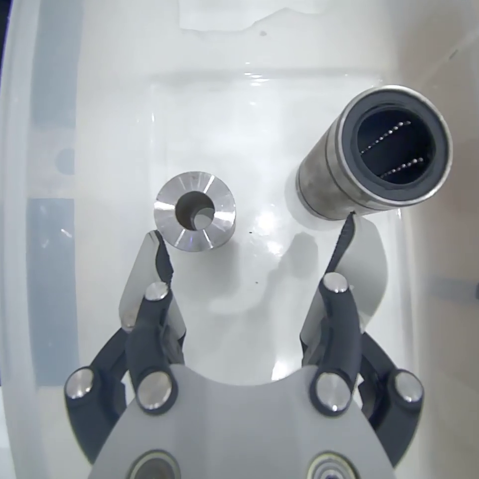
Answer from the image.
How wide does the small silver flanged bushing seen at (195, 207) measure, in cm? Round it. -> Somewhere near 4 cm.
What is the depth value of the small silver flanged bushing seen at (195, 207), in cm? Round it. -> It's about 12 cm away.
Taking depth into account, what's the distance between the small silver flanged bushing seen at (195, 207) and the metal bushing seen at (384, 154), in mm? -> The distance is about 96 mm.
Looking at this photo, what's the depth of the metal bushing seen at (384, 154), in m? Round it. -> The camera is 0.11 m from the metal bushing seen at (384, 154).
